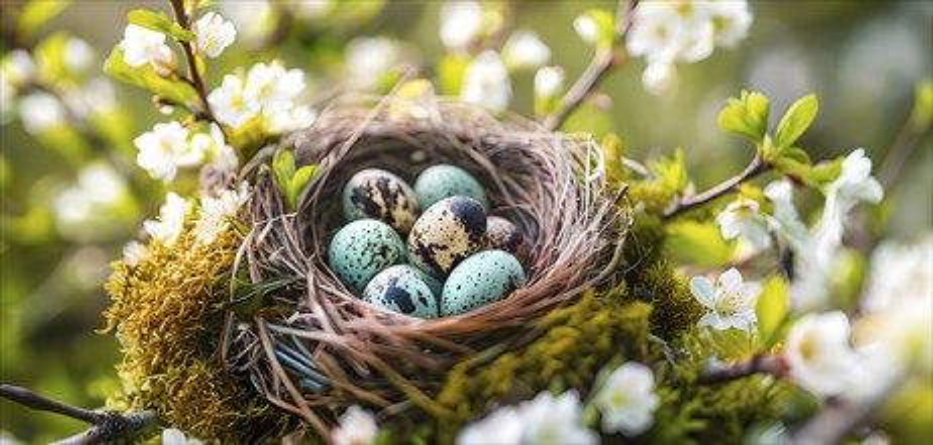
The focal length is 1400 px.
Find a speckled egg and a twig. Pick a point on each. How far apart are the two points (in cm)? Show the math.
Speckled egg: at (481, 282), depth ≈ 48.8 cm
Twig: at (717, 191), depth ≈ 51.0 cm
Offset in the image plane ≈ 9.2 cm
Depth offset = 51.0 - 48.8 = 2.2 cm
Total distance = √(offset in the image plane² + depth offset²) = √(9.2² + 2.2²) = 9.5 cm
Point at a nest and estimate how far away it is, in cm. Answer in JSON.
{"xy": [384, 344], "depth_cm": 44.5}
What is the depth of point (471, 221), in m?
0.516
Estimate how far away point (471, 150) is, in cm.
56.9
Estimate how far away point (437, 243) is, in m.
0.518
